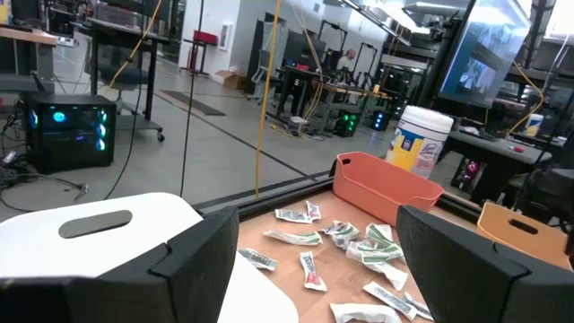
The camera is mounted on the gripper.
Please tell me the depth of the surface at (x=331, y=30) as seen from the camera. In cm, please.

That's 477.9 centimetres.

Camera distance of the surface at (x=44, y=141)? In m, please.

About 1.699 metres.

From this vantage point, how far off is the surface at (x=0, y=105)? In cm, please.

Close to 176.4 centimetres.

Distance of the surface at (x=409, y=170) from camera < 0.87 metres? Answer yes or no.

yes

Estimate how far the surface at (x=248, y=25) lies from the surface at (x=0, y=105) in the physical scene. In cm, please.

I get 419.0 centimetres.

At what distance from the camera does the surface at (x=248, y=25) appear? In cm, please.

Around 521.1 centimetres.

